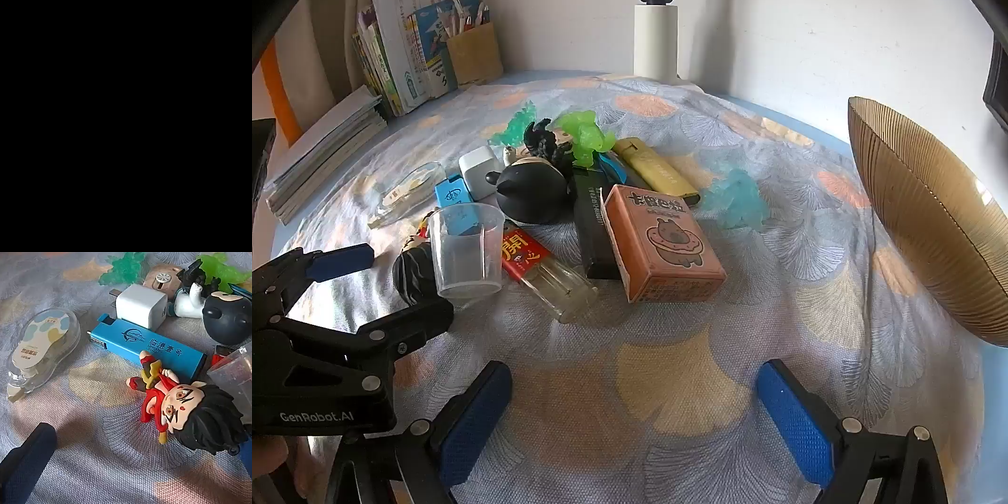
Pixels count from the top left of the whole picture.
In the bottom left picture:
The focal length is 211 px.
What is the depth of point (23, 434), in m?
0.109
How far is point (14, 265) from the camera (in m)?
0.237
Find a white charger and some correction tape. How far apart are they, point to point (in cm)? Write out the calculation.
White charger: pixel (141, 305), depth ≈ 13.7 cm
Correction tape: pixel (43, 348), depth ≈ 12.9 cm
Offset in the image plane ≈ 7.2 cm
Depth offset = 13.7 − 12.9 = 0.8 cm
Total distance = √(offset in the image plane² + depth offset²) = √(7.2² + 0.8²) = 7.2 cm
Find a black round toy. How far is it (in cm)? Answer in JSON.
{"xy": [229, 317], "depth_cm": 12.4}
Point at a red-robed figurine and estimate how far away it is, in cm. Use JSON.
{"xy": [181, 407], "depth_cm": 9.2}
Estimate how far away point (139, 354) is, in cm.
12.4
